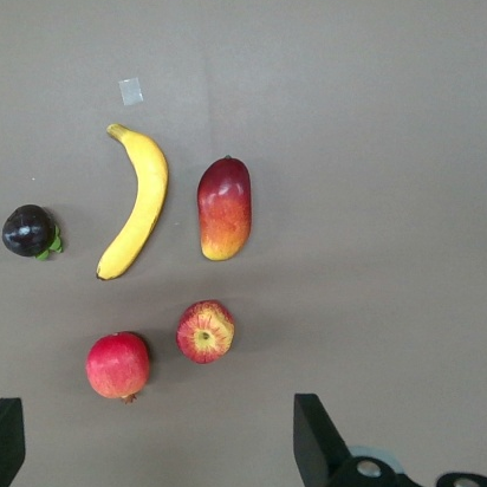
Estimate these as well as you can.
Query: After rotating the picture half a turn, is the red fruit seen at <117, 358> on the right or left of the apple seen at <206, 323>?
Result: Right
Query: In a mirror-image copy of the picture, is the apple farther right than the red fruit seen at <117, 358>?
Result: No
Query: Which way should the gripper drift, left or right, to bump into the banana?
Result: Left
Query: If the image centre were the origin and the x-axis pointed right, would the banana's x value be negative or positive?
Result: Negative
